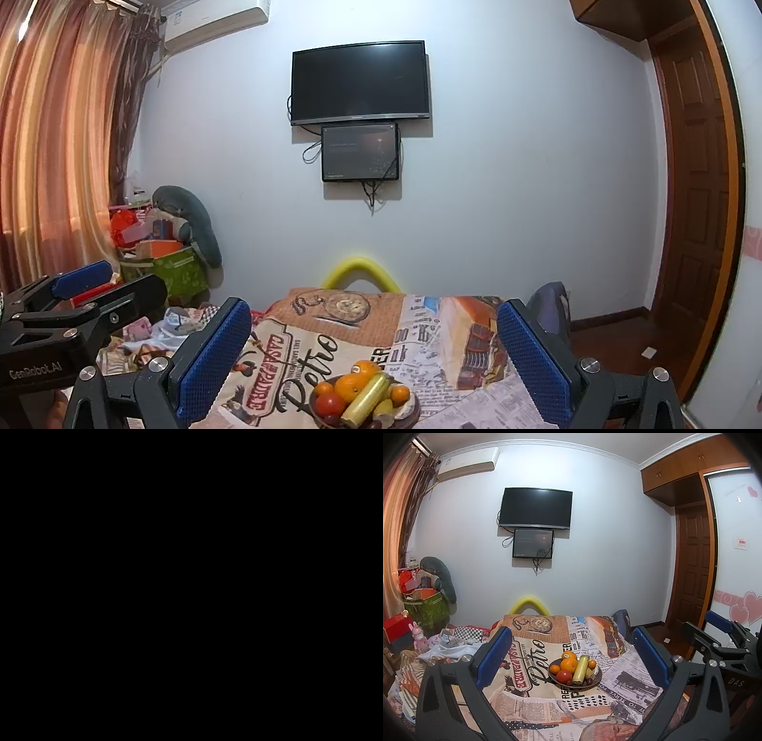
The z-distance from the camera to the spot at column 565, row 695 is one foot.
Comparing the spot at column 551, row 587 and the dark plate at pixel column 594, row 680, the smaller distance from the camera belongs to the dark plate at pixel column 594, row 680.
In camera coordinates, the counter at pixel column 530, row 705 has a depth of one foot.
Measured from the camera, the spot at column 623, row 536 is five feet away.
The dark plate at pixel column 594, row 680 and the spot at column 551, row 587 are four feet apart.
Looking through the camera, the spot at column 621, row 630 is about five feet away.
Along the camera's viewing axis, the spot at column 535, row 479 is four feet out.
